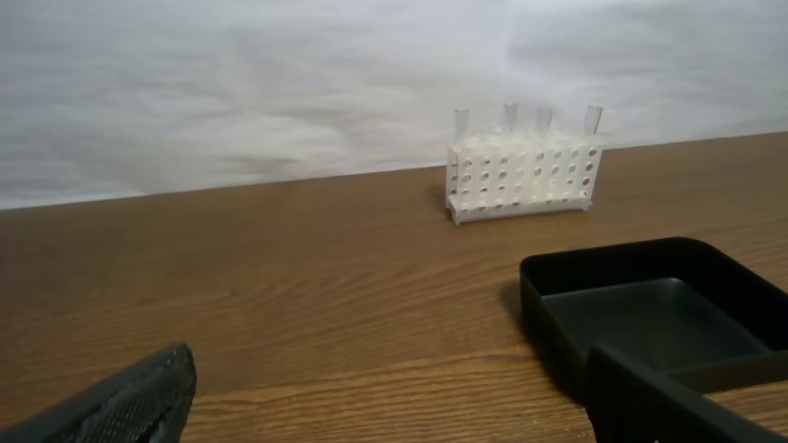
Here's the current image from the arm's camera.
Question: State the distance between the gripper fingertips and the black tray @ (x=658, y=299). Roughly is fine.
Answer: 363 mm

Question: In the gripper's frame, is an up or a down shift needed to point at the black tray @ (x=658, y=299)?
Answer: down

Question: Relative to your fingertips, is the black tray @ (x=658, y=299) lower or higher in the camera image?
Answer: higher

